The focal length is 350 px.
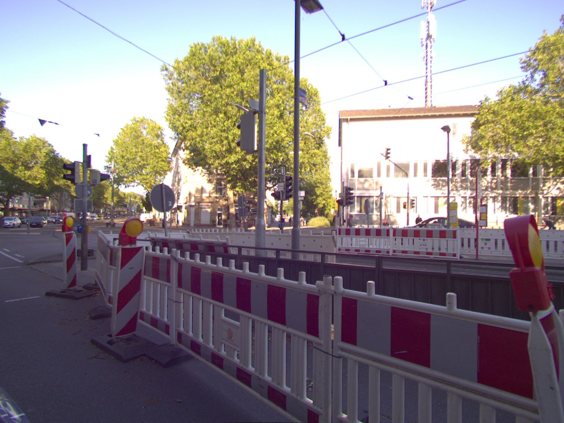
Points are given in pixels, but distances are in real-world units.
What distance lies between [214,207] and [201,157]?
15.8 metres

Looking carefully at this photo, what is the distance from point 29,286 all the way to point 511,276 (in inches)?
459

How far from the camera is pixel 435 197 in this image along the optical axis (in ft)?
124

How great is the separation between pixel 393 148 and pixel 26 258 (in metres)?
34.4

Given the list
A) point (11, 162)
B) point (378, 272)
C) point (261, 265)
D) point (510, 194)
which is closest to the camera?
point (378, 272)

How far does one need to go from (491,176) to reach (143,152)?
165ft

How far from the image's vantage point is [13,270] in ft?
30.8

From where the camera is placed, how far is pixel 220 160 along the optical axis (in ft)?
117

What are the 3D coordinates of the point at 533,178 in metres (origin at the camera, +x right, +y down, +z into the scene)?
(25.10, -3.25, 36.18)

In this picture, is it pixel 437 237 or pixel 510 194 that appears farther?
pixel 510 194

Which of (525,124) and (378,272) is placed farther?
(525,124)

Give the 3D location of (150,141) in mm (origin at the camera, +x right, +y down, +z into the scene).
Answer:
(-22907, -11830, 60342)

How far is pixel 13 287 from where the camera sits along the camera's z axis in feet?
23.6

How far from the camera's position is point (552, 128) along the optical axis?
30032 millimetres

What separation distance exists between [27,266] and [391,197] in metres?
32.1

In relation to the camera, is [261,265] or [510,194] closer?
[261,265]

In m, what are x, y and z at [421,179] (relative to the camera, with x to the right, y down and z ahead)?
(14.58, -3.21, 37.58)

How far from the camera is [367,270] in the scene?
1029 centimetres

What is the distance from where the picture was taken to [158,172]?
5820 centimetres

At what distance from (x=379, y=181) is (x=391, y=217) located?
3.97 meters

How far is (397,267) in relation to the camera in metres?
11.0

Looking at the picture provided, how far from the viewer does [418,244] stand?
44.4ft

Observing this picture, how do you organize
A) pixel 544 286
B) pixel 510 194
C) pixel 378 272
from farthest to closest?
1. pixel 510 194
2. pixel 378 272
3. pixel 544 286
